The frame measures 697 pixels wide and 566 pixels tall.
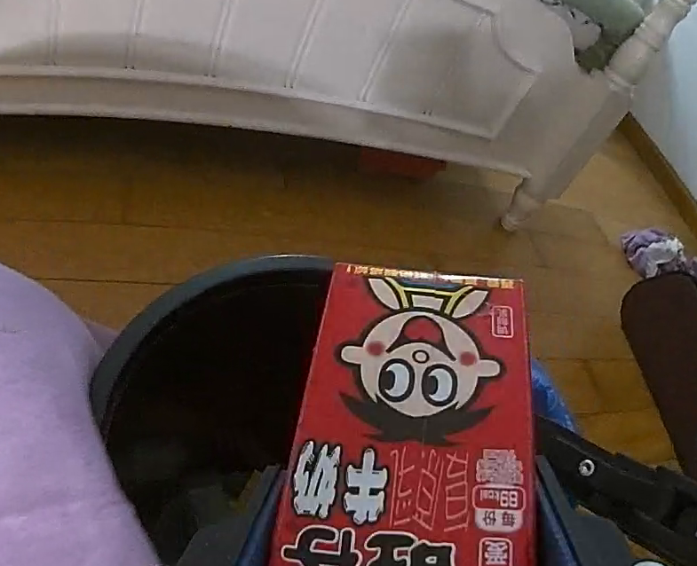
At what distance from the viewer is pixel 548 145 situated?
43.02 inches

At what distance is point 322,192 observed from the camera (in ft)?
3.626

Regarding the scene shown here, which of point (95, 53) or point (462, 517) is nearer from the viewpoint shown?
point (462, 517)

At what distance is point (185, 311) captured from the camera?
29.6 centimetres

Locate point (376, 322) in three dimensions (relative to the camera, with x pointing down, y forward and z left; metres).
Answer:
(0.008, 0.116, -0.006)

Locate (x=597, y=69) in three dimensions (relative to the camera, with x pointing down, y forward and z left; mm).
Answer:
(-446, 966, -489)

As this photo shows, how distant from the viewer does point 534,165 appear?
1.139 meters

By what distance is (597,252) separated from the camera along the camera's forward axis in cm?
137.1

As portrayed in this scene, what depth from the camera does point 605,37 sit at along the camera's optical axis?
0.920 m

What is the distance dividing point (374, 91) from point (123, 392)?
801 mm

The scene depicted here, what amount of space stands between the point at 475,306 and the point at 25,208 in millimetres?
944

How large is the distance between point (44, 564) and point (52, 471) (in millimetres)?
24

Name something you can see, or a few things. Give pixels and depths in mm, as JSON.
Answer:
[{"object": "red milk carton", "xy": [410, 467], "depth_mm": 94}]

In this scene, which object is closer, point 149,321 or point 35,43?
point 149,321

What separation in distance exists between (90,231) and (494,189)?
0.961 m

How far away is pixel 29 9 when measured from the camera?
0.643 meters

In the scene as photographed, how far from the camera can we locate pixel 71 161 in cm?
93.5
